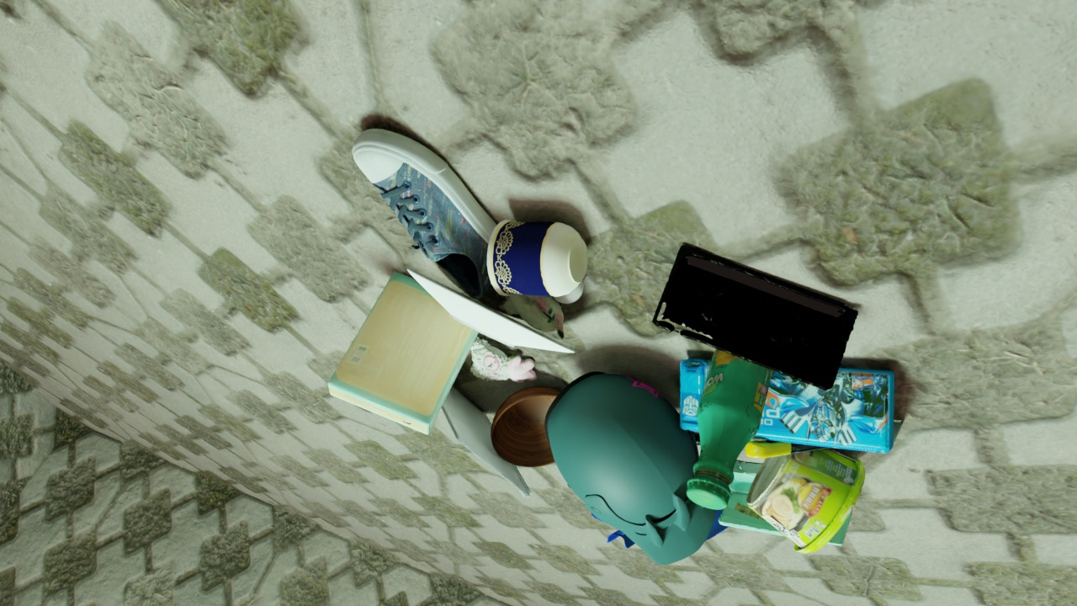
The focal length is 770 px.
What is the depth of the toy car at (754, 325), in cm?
81.6
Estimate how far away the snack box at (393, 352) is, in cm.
103.8
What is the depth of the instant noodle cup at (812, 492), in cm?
101.2
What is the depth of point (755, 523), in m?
1.091
